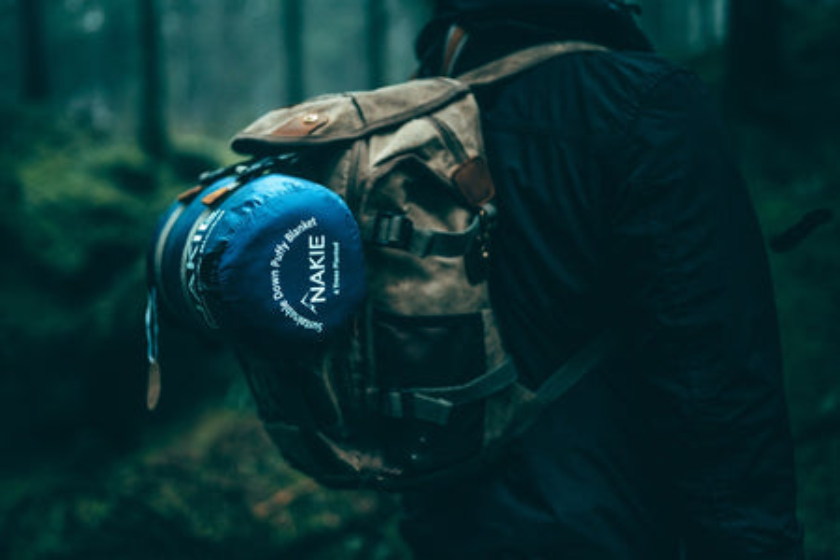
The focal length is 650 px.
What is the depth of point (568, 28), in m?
0.83
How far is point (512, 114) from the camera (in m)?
0.80
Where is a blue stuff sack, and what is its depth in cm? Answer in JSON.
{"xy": [258, 260], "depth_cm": 65.2}
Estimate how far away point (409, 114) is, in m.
0.77
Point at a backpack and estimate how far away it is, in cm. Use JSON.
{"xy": [411, 297], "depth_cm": 74.9}
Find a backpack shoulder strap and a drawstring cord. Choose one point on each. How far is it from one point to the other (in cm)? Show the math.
Backpack shoulder strap: at (521, 62), depth: about 80.1 cm
Drawstring cord: at (152, 350), depth: about 84.7 cm
Gap in the image plane: about 59.2 cm
Depth gap = 84.7 - 80.1 = 4.6 cm
Distance = sqrt(gap in the image plane^2 + depth gap^2) = sqrt(59.2^2 + 4.6^2) = 59.4 cm
